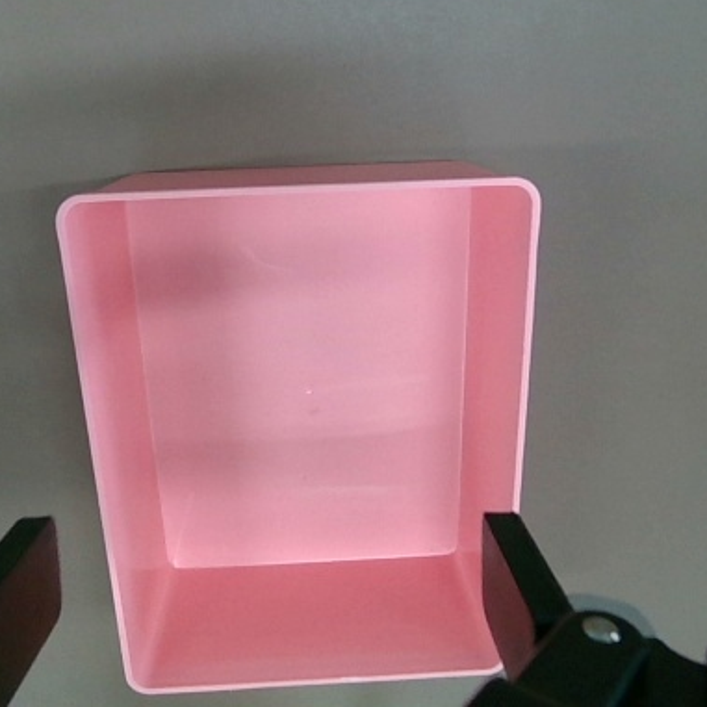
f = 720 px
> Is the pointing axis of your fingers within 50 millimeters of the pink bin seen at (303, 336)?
yep
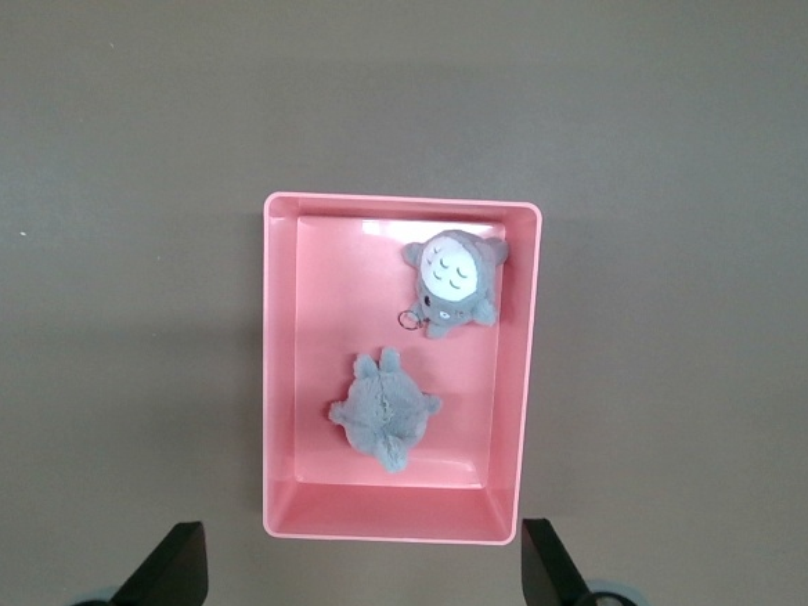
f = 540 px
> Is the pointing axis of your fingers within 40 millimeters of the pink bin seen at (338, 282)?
nope
